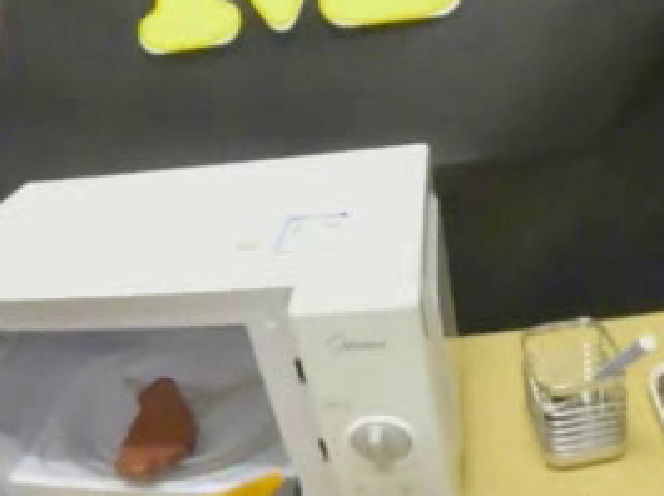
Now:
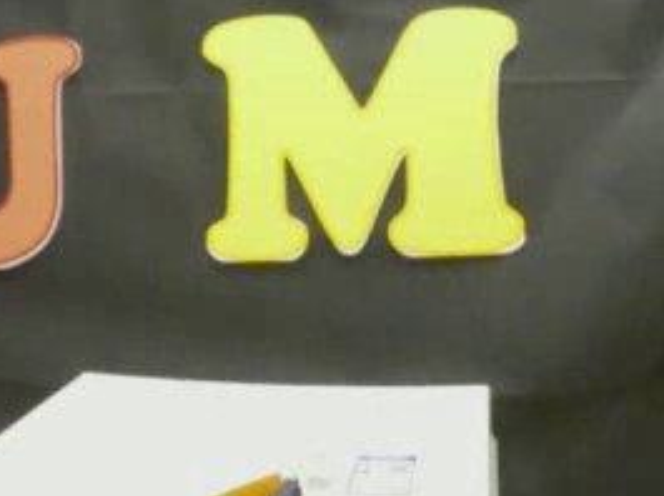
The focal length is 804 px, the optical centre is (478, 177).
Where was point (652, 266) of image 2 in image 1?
[593, 20]
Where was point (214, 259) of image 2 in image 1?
[147, 52]
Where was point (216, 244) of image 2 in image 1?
[148, 36]
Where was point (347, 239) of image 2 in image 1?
[278, 15]
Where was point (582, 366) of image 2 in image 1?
[529, 127]
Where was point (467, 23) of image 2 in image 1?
out of view
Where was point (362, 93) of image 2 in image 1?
out of view
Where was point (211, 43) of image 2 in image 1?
out of view
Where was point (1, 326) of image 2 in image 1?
out of view
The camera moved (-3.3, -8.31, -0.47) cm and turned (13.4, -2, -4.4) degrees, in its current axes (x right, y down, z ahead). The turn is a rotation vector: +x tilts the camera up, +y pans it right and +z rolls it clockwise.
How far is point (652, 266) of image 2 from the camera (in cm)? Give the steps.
Match in image 1: (593, 20)
Lens distortion: too large to triangulate
Estimated depth ≈ 88.9 cm
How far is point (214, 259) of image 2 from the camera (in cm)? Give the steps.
Match in image 1: (147, 52)
Lens distortion: too large to triangulate
Estimated depth ≈ 89.5 cm
